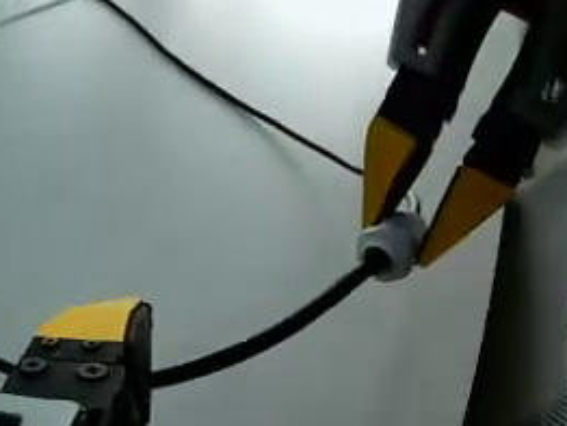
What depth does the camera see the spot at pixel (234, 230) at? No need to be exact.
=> The range from the camera to the spot at pixel (234, 230) is 0.31 m.
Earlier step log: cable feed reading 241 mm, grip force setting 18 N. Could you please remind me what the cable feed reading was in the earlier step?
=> The cable feed reading was 241 mm.
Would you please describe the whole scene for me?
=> Two grippers with yellow-tipped fingers are working over a pale, plain surface. The one at the upper right is at a light grey fitting with a black cable running into it, while the one at the lower left is at another part of the cable. A thinner-looking dark line crosses the surface towards the upper left, and there is a dark area at the right edge.
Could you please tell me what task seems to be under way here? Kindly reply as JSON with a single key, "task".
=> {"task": "handling a fitting on a black cable with grippers"}
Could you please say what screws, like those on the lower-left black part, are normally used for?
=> Fastening parts together.
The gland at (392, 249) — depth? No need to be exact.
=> Looking through the camera, the gland at (392, 249) is about 0.17 m away.
